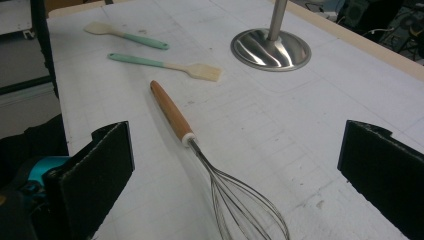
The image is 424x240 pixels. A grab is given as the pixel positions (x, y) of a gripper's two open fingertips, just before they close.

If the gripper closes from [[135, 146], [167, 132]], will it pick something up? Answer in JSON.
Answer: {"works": false, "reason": "misses"}

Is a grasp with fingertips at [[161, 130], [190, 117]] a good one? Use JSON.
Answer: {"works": true}

